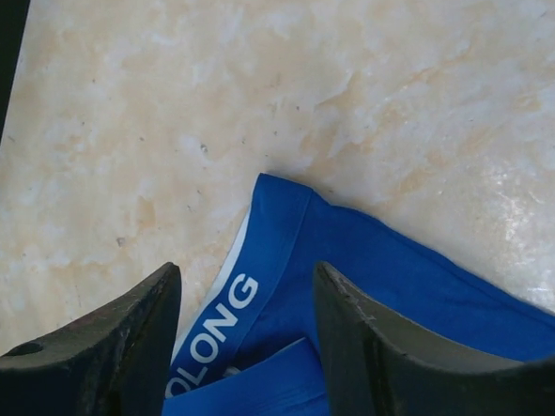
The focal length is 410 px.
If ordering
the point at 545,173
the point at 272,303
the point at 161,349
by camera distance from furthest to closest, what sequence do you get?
the point at 272,303 → the point at 545,173 → the point at 161,349

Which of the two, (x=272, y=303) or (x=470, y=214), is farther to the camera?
(x=272, y=303)

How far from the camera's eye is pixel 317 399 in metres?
0.220

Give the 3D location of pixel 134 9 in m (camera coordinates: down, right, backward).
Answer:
(-0.124, -0.090, -0.251)

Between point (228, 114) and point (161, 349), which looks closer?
point (161, 349)

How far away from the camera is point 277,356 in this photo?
219 millimetres

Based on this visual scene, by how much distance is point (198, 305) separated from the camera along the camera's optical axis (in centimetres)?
24.8

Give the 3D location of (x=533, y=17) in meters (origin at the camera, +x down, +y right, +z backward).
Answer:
(-0.087, 0.116, -0.190)

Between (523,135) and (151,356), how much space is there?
18.7 cm

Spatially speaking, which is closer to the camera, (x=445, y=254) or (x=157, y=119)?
(x=445, y=254)

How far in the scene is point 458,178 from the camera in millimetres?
202

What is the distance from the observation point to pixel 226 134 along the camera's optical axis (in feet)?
0.776

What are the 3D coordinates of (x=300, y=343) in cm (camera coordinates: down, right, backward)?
(7.4, 1.3, -22.2)

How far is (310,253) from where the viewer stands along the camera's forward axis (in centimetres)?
22.0

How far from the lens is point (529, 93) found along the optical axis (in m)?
0.192

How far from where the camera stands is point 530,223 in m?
0.194

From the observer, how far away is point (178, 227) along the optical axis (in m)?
0.249

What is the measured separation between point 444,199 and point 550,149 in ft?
0.164

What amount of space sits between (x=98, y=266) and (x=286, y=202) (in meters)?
0.142

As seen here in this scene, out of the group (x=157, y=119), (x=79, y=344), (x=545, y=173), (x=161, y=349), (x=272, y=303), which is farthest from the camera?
(x=157, y=119)

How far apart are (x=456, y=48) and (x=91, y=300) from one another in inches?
10.50

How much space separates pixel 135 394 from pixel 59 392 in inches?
1.53

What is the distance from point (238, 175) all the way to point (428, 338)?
0.169 metres
